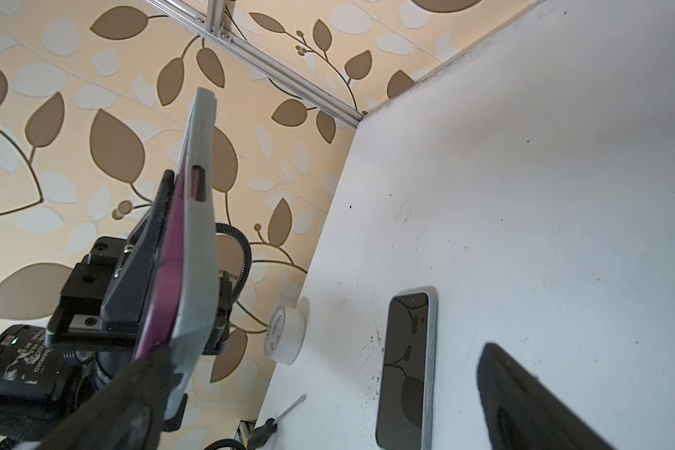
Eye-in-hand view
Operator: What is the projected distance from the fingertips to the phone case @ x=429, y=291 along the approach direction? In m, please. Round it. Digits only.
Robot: 0.22
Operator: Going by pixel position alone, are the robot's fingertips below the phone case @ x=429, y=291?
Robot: yes
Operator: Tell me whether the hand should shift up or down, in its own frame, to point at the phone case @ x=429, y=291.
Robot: down
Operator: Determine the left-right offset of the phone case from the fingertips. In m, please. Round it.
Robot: 0.13 right
